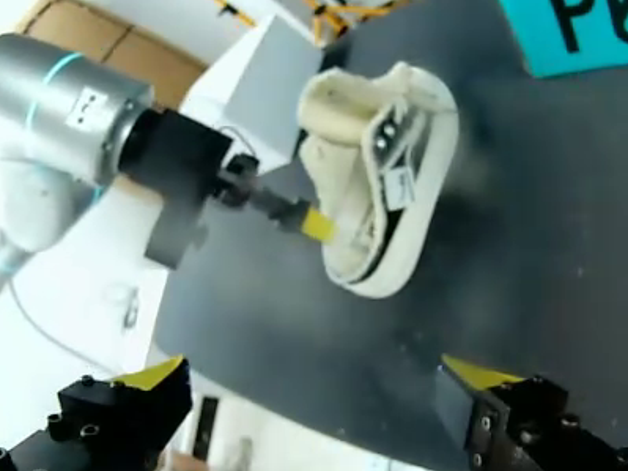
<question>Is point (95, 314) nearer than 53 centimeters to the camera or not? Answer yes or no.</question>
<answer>No.</answer>
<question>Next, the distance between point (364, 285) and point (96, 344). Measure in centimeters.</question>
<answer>That's roughly 146.5 centimeters.</answer>
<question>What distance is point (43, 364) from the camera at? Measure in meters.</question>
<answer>1.031 meters.</answer>
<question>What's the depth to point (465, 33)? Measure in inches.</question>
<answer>About 14.3 inches.</answer>
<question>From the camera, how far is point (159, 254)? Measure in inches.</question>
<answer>Looks like 9.2 inches.</answer>
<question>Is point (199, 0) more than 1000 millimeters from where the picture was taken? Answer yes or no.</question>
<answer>Yes.</answer>
